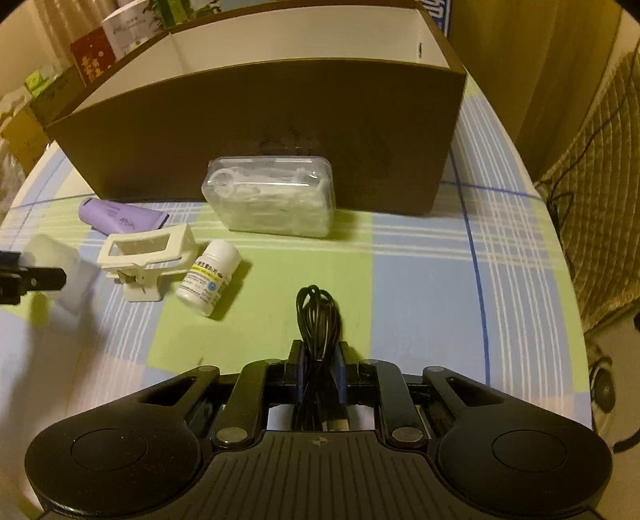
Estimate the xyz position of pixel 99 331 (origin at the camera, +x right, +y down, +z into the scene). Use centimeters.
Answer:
(-17.9, 4.4, 19.3)

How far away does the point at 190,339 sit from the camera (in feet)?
0.610

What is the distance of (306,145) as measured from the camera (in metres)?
0.175

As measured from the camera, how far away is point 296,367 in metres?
0.101

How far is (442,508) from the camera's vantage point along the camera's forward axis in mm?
35

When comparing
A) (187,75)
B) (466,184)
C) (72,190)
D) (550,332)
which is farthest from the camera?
(72,190)

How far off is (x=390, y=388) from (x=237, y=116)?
0.551ft

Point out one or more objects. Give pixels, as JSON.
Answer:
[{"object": "quilted chair", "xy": [591, 192]}, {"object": "coiled black USB cable", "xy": [317, 315]}]

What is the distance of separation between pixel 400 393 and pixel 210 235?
0.199 meters

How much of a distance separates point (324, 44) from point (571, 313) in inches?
15.51

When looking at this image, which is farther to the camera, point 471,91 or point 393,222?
point 471,91

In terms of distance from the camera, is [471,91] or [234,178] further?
[471,91]

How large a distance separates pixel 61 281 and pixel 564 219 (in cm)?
85.8

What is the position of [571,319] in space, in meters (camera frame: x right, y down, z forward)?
(0.189, 0.032, 0.163)

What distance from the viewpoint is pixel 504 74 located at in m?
0.461

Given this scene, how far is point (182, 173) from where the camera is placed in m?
0.213

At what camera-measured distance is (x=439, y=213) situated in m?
0.218

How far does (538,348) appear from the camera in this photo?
158mm
